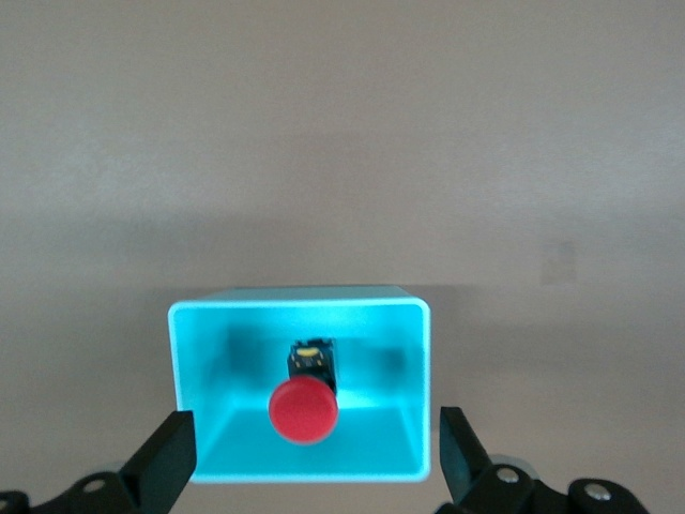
Could you figure out which of the red button seen at x=303, y=407 and the spot at x=174, y=487 is farther away?

the red button seen at x=303, y=407

Say how far the spot at x=174, y=487 is from the cyan tray seen at x=412, y=386.

16.4 centimetres

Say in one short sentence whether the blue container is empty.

No, there is an object with a round red top in it.

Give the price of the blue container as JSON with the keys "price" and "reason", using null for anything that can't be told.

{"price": null, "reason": "The photo doesn't show what the container cost."}

Say whether the spot at x=66, y=190 is located less than 40 centimetres from the camera that shot this. Write 1 for yes and 0 for no.

1

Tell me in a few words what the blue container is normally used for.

Holding or storing small items.

